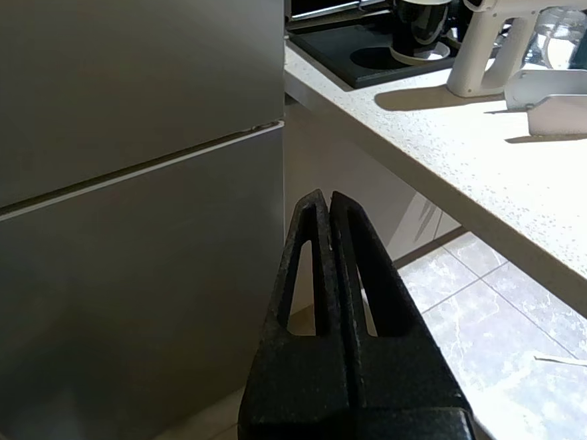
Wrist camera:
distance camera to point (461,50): 63.8 cm
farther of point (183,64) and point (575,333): point (575,333)
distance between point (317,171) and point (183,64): 45.1 cm
